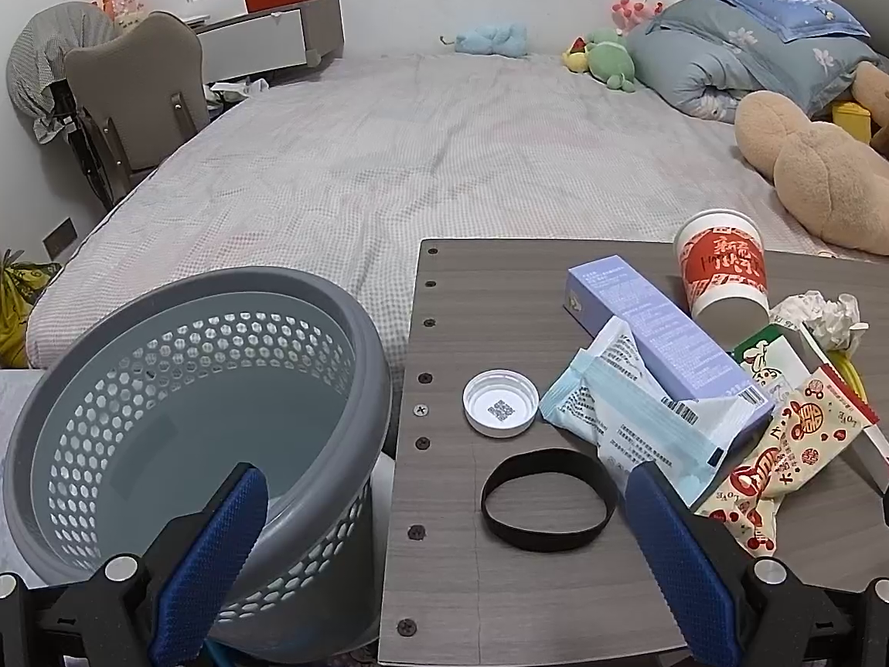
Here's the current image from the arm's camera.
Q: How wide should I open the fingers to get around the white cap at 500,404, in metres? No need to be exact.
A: 0.04 metres
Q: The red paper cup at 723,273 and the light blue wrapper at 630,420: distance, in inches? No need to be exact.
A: 5 inches
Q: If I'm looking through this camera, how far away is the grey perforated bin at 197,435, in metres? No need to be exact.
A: 0.39 metres
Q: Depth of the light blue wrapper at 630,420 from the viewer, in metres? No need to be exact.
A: 0.20 metres
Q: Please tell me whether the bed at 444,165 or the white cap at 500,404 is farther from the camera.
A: the bed
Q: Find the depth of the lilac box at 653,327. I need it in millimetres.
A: 254 millimetres
